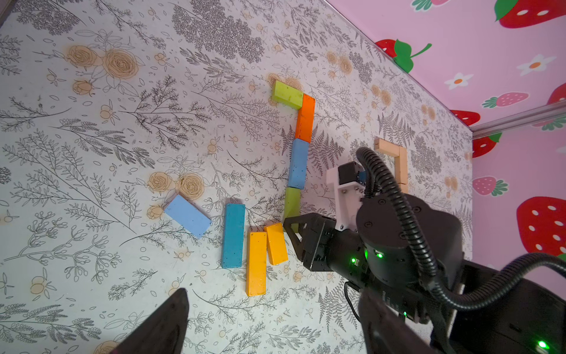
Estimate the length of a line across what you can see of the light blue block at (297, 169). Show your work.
Real size: about 8.6 cm
Edge pixels: (296, 188), (301, 139)
Size in pixels = sqrt((301 - 296)^2 + (188 - 139)^2) = 49 px
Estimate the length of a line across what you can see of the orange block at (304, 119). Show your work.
Real size: about 8.6 cm
Edge pixels: (302, 140), (308, 96)
Size in pixels = sqrt((308 - 302)^2 + (140 - 96)^2) = 44 px
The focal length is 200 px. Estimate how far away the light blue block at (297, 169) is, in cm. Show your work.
Distance = focal length * real size / size in pixels = 200 * 8.6 / 49 = 35.1 cm
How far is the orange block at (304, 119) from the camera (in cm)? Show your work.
Distance = focal length * real size / size in pixels = 200 * 8.6 / 44 = 39.1 cm
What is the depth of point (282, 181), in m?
0.36
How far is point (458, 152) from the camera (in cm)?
65.4
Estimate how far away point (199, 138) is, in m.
0.31
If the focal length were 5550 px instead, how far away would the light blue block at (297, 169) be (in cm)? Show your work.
Distance = focal length * real size / size in pixels = 5550 * 8.6 / 49 = 974.1 cm
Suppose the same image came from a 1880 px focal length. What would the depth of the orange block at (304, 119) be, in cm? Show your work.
Distance = focal length * real size / size in pixels = 1880 * 8.6 / 44 = 367.5 cm
